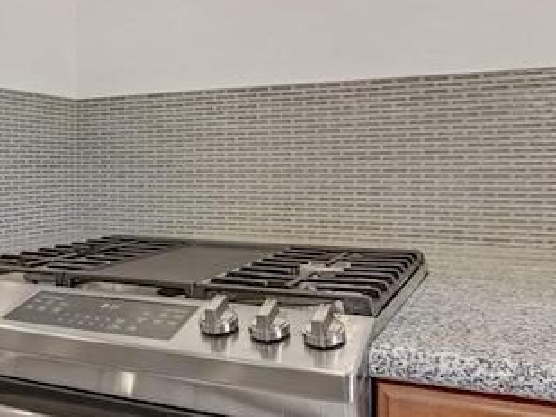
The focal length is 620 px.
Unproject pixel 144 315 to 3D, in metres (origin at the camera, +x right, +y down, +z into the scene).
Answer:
(-0.19, 0.15, 0.87)

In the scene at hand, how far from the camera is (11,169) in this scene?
168cm

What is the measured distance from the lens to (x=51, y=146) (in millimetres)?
1812

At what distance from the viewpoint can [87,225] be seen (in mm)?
1916

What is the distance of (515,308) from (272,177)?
834 millimetres

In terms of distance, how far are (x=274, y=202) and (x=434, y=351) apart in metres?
0.98

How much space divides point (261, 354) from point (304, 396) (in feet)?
0.22

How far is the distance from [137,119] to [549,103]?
3.58 feet

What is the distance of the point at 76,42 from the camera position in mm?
1898

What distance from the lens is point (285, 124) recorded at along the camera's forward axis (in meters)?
1.68

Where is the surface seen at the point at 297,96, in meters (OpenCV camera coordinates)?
(0.05, -0.30, 1.67)

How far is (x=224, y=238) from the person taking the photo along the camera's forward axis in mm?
1740

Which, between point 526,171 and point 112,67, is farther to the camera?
point 112,67

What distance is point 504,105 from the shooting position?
1516 mm

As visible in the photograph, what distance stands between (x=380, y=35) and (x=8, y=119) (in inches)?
40.8

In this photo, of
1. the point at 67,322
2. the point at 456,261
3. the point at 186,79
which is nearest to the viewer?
the point at 67,322

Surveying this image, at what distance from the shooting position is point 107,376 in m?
0.82

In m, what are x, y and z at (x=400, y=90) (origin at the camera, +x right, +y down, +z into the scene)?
(0.30, -0.30, 1.58)

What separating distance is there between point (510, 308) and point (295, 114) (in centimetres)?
85

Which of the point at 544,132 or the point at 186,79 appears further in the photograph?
the point at 186,79

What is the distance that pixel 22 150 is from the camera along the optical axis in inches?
67.3

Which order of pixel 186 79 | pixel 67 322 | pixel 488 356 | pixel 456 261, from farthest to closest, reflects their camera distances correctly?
pixel 186 79, pixel 456 261, pixel 67 322, pixel 488 356

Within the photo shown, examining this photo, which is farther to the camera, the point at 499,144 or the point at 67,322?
the point at 499,144
